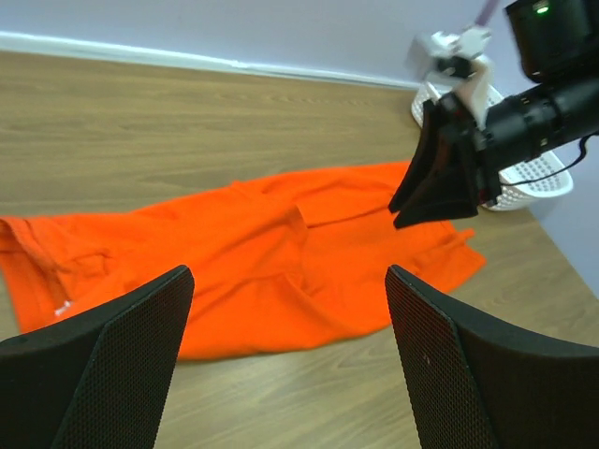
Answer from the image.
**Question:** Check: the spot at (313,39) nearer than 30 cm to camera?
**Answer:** No

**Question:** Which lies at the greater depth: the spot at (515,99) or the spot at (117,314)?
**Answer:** The spot at (515,99)

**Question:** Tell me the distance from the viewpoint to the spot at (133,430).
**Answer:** About 9.9 cm

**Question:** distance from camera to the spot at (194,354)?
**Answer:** About 34.9 cm

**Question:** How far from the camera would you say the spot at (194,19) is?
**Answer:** About 58.6 cm

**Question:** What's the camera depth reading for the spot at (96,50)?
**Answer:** About 56.0 cm

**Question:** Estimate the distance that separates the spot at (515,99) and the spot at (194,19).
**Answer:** About 50.9 cm

